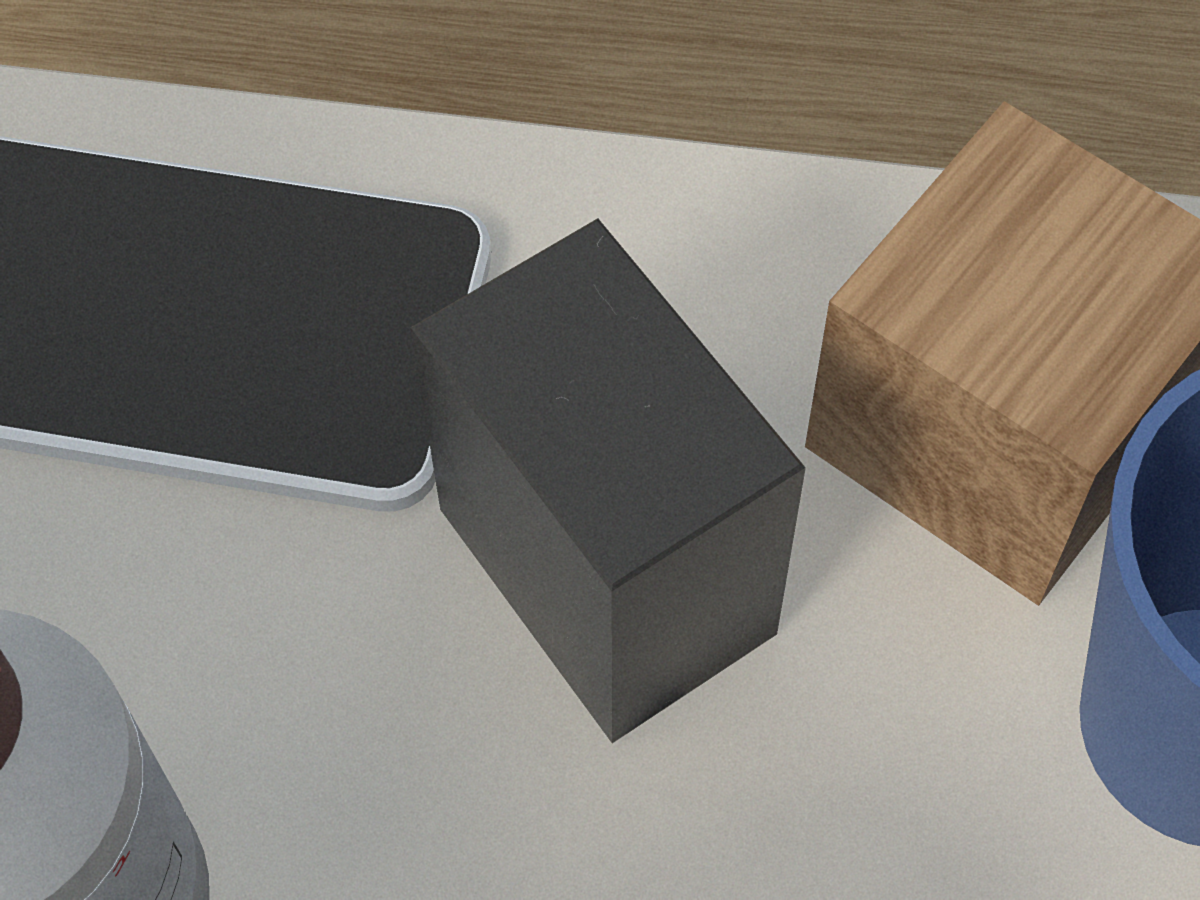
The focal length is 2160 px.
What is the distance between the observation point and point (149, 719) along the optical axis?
0.42 meters

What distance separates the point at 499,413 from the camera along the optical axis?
1.191 feet

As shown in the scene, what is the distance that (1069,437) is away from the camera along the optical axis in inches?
14.89

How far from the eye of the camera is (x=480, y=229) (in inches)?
18.02

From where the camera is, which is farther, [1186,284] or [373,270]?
[373,270]

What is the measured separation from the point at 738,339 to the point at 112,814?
0.18m

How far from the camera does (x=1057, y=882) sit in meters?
0.40

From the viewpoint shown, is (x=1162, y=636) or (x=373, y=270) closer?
(x=1162, y=636)

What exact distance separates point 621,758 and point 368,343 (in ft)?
0.33

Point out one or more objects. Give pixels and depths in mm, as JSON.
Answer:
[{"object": "cube", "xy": [1009, 348], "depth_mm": 387}]

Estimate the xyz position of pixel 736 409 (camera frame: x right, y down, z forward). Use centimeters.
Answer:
(2.3, -0.7, 36.3)

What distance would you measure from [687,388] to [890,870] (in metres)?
0.10

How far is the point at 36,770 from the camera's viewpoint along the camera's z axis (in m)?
0.32

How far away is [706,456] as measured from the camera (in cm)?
35.9

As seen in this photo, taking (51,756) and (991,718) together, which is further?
(991,718)

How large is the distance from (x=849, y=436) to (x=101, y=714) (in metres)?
0.16

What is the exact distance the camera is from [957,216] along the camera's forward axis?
400 millimetres

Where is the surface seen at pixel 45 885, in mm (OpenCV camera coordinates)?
(-83, 65, 322)
